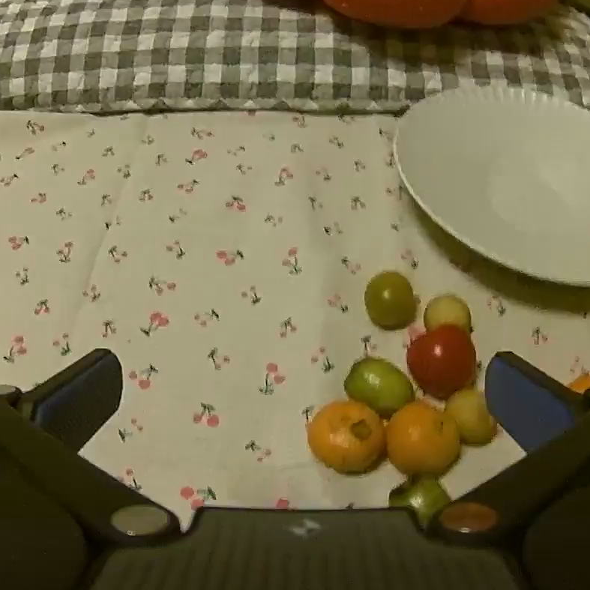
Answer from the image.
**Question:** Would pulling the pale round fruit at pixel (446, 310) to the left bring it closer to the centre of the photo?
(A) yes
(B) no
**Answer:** A

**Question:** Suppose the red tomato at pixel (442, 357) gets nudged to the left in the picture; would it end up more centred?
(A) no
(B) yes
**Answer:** B

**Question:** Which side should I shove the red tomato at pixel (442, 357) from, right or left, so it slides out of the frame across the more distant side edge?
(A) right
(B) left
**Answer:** A

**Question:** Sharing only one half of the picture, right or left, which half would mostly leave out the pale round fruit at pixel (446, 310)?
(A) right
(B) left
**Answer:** B

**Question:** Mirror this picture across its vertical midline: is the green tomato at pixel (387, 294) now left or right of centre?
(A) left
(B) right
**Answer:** A

